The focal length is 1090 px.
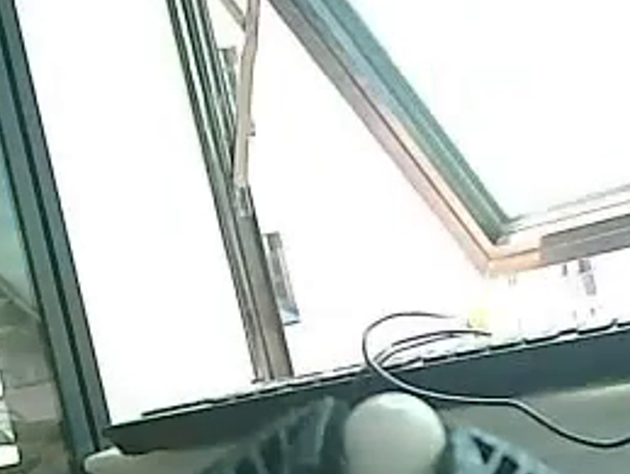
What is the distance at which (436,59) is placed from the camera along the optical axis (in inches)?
41.74

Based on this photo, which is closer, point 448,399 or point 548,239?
point 448,399

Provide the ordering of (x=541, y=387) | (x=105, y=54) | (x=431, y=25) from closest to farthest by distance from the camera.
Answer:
(x=541, y=387) < (x=105, y=54) < (x=431, y=25)

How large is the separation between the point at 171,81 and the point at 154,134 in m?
0.055

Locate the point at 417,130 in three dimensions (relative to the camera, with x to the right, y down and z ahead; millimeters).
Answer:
(103, -108, 1104)

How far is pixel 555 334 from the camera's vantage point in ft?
1.676

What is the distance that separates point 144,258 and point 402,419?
787 millimetres

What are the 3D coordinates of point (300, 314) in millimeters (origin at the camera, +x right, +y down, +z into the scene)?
(-13, 71, 1009)

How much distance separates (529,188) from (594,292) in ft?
0.420

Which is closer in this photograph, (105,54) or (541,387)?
(541,387)

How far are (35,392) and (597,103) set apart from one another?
0.548 metres

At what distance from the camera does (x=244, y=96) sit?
1.006 meters

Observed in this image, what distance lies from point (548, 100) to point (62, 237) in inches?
18.35

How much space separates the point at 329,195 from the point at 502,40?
22.3cm

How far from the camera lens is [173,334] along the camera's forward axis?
90.7 cm

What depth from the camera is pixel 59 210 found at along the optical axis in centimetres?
84.7

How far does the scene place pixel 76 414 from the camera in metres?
0.838

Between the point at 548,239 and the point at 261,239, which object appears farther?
the point at 548,239

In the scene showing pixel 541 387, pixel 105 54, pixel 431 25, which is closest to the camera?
pixel 541 387

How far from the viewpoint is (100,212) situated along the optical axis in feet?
2.881

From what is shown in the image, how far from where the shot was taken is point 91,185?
34.54 inches

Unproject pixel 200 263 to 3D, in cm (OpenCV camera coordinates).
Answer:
(-9.5, 2.3, 94.3)

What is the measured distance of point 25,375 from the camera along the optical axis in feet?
2.773
